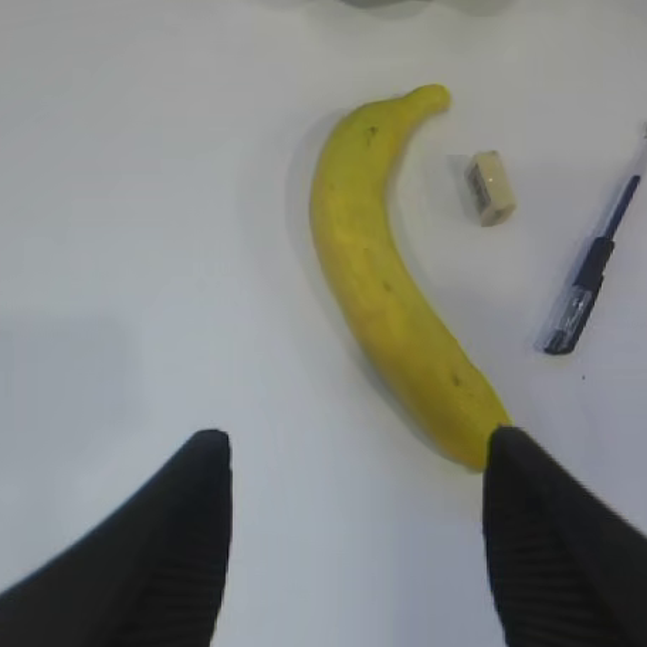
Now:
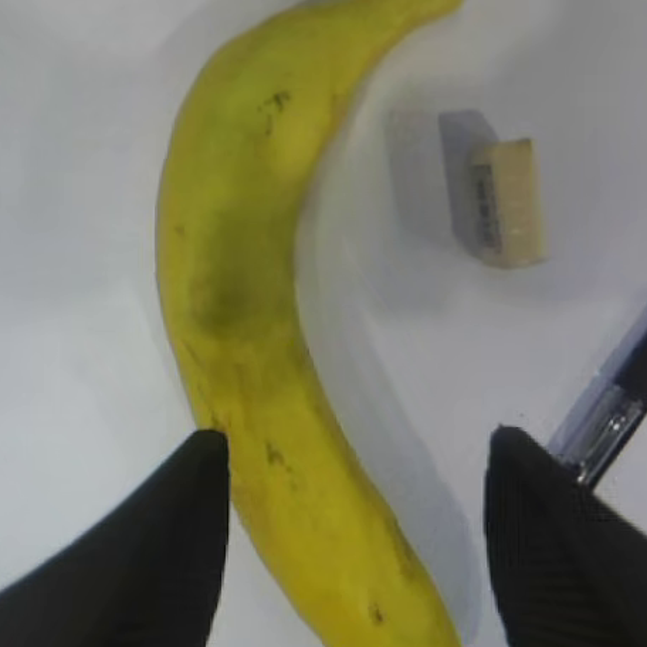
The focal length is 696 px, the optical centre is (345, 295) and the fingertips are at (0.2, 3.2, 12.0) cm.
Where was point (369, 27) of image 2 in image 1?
[408, 107]
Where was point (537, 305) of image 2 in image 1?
[517, 247]
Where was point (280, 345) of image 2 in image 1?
[383, 239]
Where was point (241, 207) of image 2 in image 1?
[359, 176]
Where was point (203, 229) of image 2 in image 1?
[342, 185]
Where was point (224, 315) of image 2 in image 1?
[355, 224]
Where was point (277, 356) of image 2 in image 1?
[383, 242]
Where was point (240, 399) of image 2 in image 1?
[366, 263]
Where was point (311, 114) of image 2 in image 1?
[387, 139]
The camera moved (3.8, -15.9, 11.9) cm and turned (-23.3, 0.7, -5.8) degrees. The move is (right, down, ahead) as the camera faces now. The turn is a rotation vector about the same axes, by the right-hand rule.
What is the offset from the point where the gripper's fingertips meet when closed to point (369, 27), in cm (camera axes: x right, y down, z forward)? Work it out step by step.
Match in image 1: (408, 107)
Lens distortion: small
Corrected for the turn = (408, 107) rotated by (23.3, -0.7, 5.8) degrees = (452, -246)
Disparity in y = -246 − 27 = -273 px
Pixels from centre = -246 − 295 = -541 px
Depth = (focal length × move down − pixels from centre × move ahead) / disparity = (696 × (-15.9) − (-541) × 11.9) / (-273) = (-11066.4 − (-6437.9)) / (-273) = -4628.5 / (-273) = 17.0 cm
Right of the camera = (x − centre x) × depth / focal length = (369 − 345) × 17.0 / 696 = 0.6 cm
Down from the camera = (y − centre y) × depth / focal length = (27 − 295) × 17.0 / 696 = -6.5 cm
From the fingertips = (right, down, depth) − fingertips = (0.6, -6.5, 17.0) − (0.2, 3.2, 12.0) = (0.4, -9.7, 5.0) cm
If I closed now, would that point be between the fingertips? no
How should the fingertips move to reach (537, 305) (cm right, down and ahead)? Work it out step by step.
Match in image 1: (517, 247)
Lens distortion: small
Corrected for the turn = (517, 247) rotated by (23.3, -0.7, 5.8) degrees = (547, -42)
Disparity in y = -42 − 305 = -347 px
Pixels from centre = -42 − 295 = -337 px
Depth = (focal length × move down − pixels from centre × move ahead) / disparity = (696 × (-15.9) − (-337) × 11.9) / (-347) = (-11066.4 − (-4010.3)) / (-347) = -7056.1 / (-347) = 20.3 cm
Right of the camera = (x − centre x) × depth / focal length = (537 − 345) × 20.3 / 696 = 5.6 cm
Down from the camera = (y − centre y) × depth / focal length = (305 − 295) × 20.3 / 696 = 0.3 cm
From the fingertips = (right, down, depth) − fingertips = (5.6, 0.3, 20.3) − (0.2, 3.2, 12.0) = (5.4, -2.9, 8.3) cm
If I closed now, would that point be between the fingertips? no
